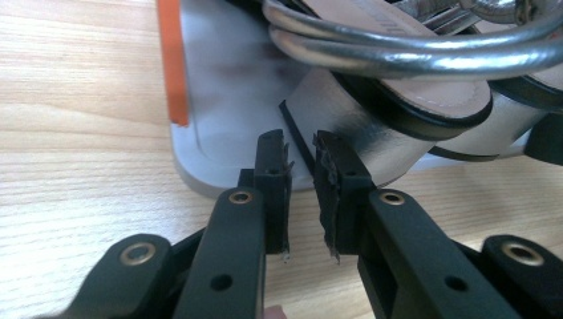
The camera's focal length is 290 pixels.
camera-to-point at (344, 243) distance = 8.0 cm
the point at (531, 230) / the point at (64, 239) distance = 22.2 cm
straight-line distance the point at (321, 235) to the point at (177, 19) = 10.0 cm
the point at (321, 235) depth from viewpoint = 12.4 cm
the point at (64, 239) observed depth = 9.7 cm
estimated depth of the point at (531, 230) = 15.9 cm
